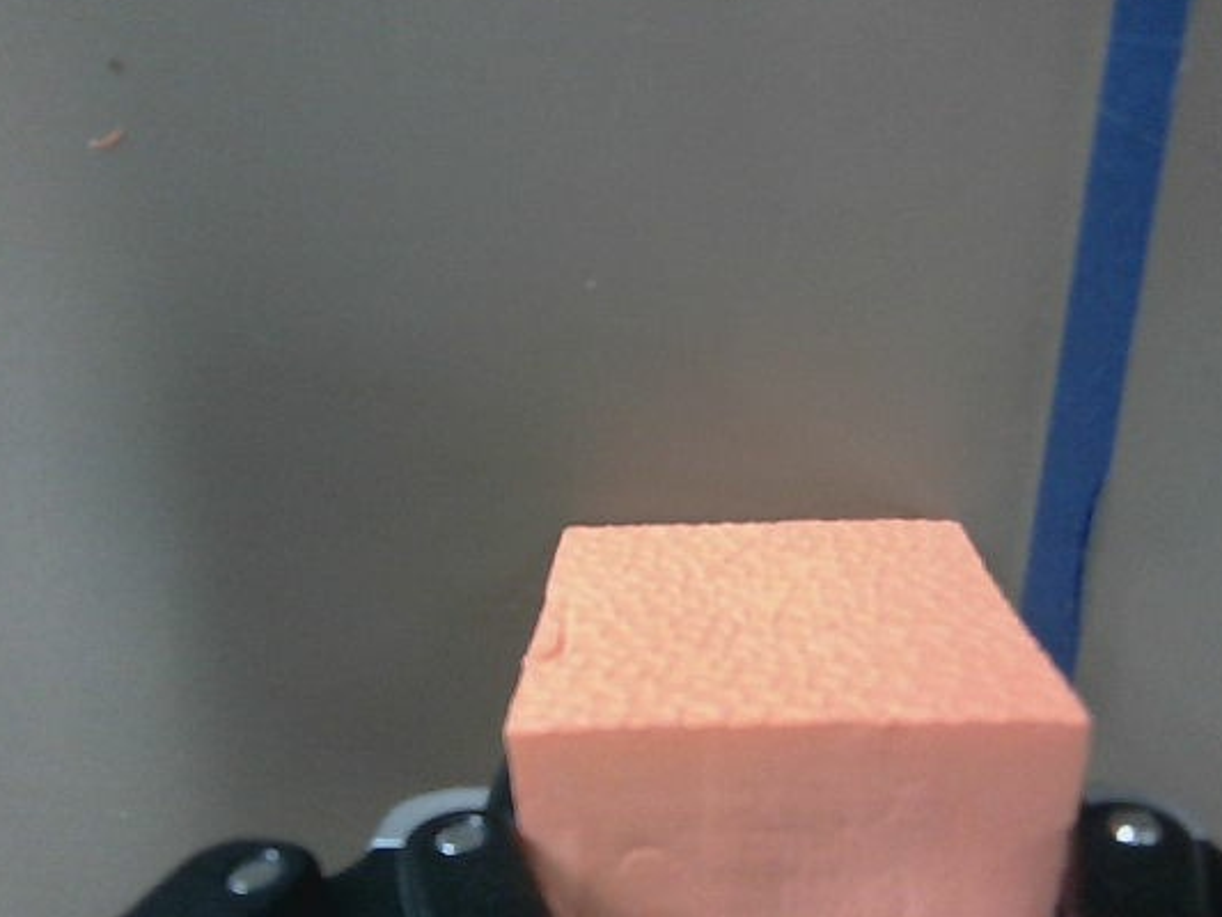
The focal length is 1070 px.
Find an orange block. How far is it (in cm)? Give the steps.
Pixel: (799, 748)
Edge pixels: (512, 774), (1081, 774)
Size in pixels = 1081 − 512 = 569 px
Physical size ≈ 5.7 cm
Distance = focal length × physical size ÷ size in pixels = 1070 × 5.7 ÷ 569 = 10.7 cm
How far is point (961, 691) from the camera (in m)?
0.110
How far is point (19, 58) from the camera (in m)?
0.144
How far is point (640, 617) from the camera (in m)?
0.127
